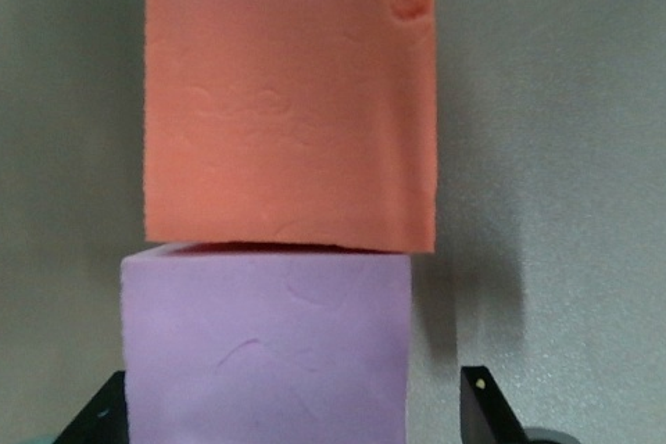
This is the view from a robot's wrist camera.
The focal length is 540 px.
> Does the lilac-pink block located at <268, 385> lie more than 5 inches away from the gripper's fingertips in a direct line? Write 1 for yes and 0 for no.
0
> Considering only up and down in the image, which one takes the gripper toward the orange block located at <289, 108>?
up
